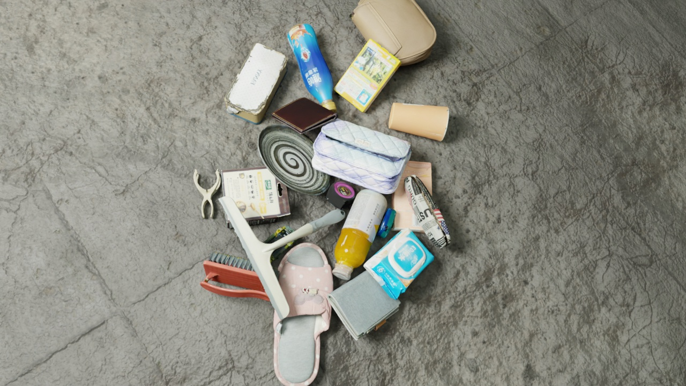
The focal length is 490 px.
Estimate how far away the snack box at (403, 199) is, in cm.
106.3
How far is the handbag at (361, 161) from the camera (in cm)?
102.6
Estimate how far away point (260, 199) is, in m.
0.971
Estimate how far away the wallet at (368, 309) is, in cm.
95.7
